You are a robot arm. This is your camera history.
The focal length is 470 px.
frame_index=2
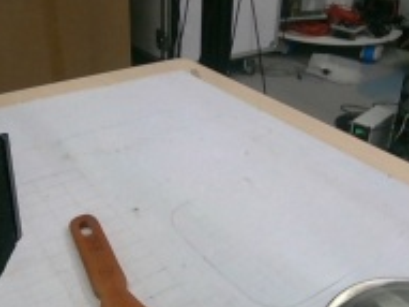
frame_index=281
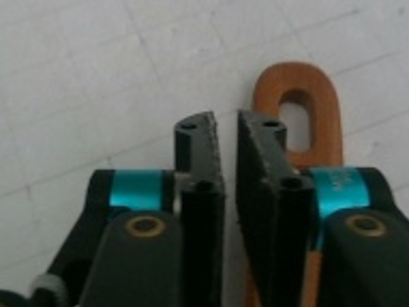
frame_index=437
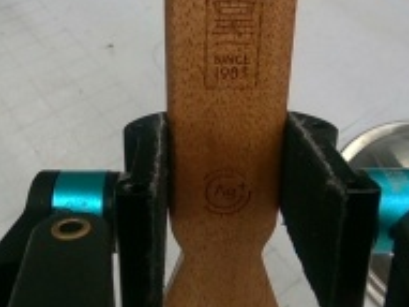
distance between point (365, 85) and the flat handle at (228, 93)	26 centimetres
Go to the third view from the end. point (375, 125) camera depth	184 centimetres
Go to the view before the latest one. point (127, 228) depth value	6 centimetres
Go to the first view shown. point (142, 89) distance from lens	69 centimetres
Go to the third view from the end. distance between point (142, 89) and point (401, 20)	301 centimetres
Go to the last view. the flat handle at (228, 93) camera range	9 centimetres
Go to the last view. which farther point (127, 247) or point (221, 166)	point (221, 166)
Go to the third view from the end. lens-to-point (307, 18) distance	303 centimetres
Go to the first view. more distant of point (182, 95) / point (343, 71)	point (343, 71)
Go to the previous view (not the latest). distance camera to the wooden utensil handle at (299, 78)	14 centimetres
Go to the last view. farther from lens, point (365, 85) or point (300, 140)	point (365, 85)
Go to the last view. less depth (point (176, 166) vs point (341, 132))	point (176, 166)
